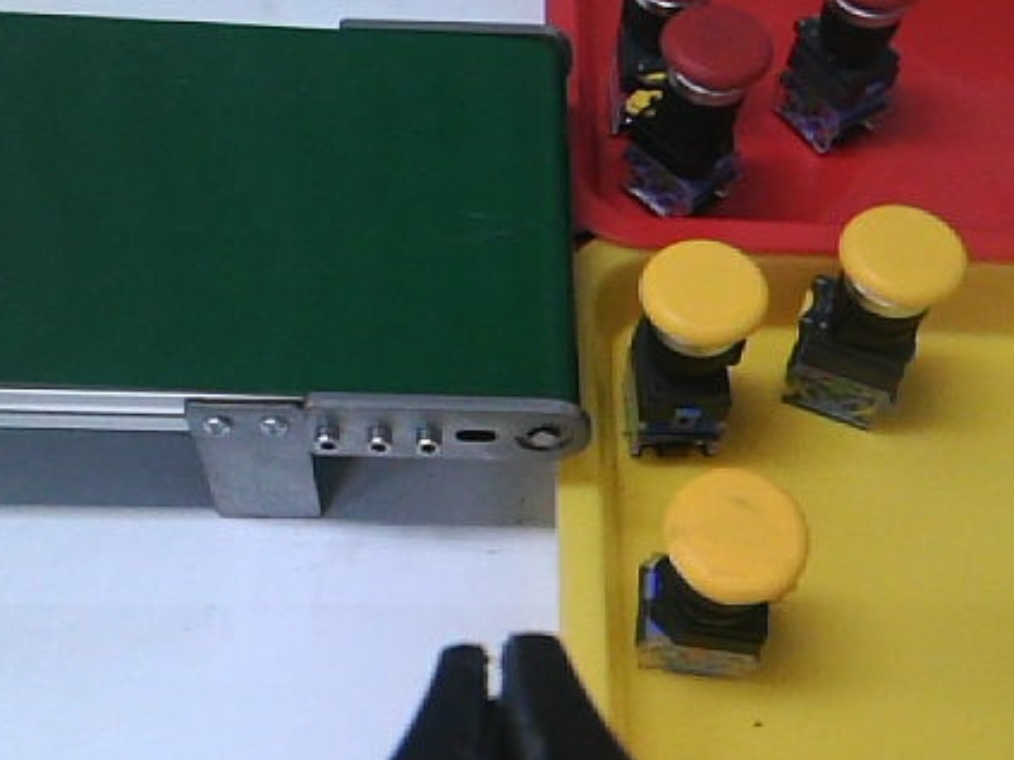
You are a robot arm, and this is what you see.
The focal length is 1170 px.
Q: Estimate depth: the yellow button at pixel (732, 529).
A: roughly 11.9 inches
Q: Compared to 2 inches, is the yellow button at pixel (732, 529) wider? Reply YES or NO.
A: NO
